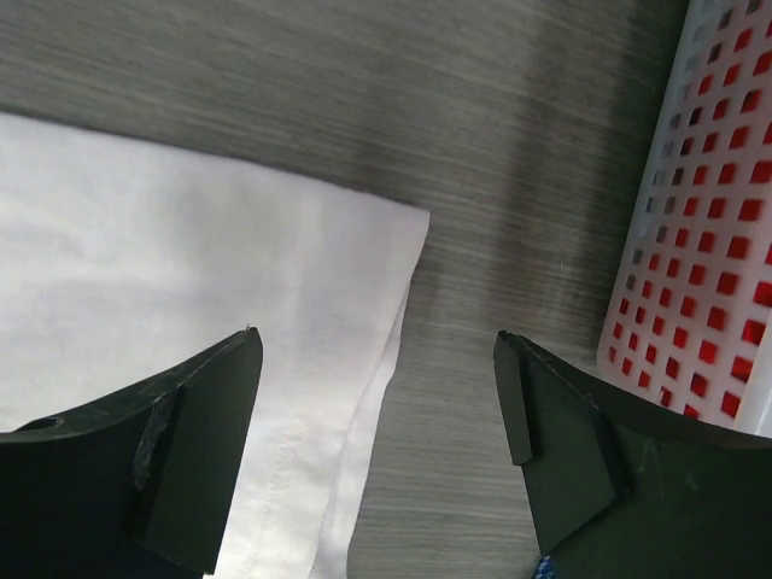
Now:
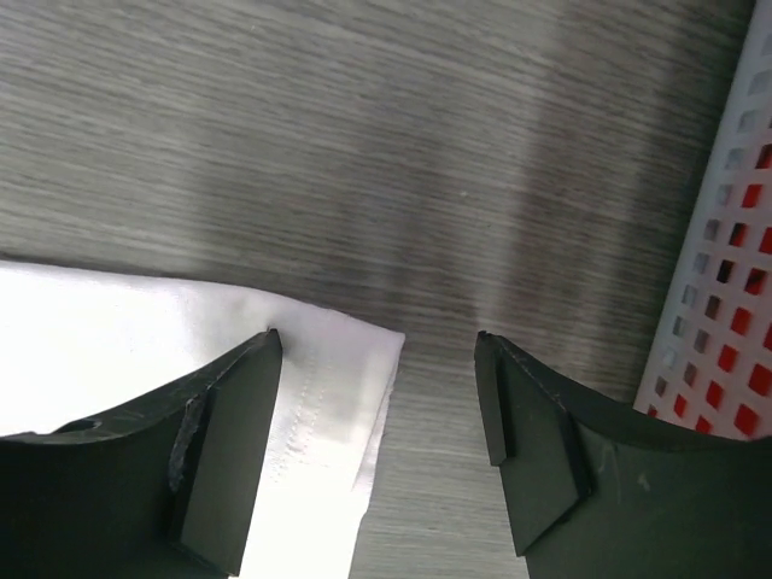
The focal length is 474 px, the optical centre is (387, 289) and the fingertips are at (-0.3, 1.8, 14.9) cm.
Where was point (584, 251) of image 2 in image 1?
[573, 151]
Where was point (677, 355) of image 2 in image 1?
[649, 229]
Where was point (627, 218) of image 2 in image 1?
[607, 124]
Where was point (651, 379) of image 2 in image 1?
[629, 255]
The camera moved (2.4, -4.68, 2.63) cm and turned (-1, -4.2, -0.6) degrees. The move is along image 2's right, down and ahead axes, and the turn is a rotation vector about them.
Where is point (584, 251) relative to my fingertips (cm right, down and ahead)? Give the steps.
Same point in image 1: (573, 151)
Lens distortion: small
Without the rotation = (573, 151) rotated by (1, 4.2, 0.6) degrees = (617, 140)
Shift in y = 140 - 251 = -111 px
Pixels from centre = 140 - 289 = -149 px
Depth = (focal length * move down - pixels from centre * move ahead) / shift = (474 * (-4.68) - (-149) * 2.63) / (-111) = (-2218.32 - (-391.87)) / (-111) = -1826.45 / (-111) = 16.5 cm
Right of the camera = (x - centre x) * depth / focal length = (584 - 387) * 16.5 / 474 = 6.9 cm
Down from the camera = (y - centre y) * depth / focal length = (251 - 289) * 16.5 / 474 = -1.3 cm
Offset = (right, down, depth) - fingertips = (6.9, -1.3, 16.5) - (-0.3, 1.8, 14.9) = (7.2, -3.1, 1.6) cm
If I closed now, would that point be between the fingertips? no
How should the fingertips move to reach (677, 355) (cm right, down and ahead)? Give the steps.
Same point in image 1: (649, 229)
Lens distortion: small
Without the rotation = (649, 229) rotated by (1, 4.2, 0.6) degrees = (698, 221)
Shift in y = 221 - 355 = -134 px
Pixels from centre = 221 - 289 = -68 px
Depth = (focal length * move down - pixels from centre * move ahead) / shift = (474 * (-4.68) - (-68) * 2.63) / (-134) = (-2218.32 - (-178.84)) / (-134) = -2039.48 / (-134) = 15.2 cm
Right of the camera = (x - centre x) * depth / focal length = (677 - 387) * 15.2 / 474 = 9.3 cm
Down from the camera = (y - centre y) * depth / focal length = (355 - 289) * 15.2 / 474 = 2.1 cm
Offset = (right, down, depth) - fingertips = (9.3, 2.1, 15.2) - (-0.3, 1.8, 14.9) = (9.6, 0.3, 0.3) cm
If I closed now, would that point be between the fingertips? no
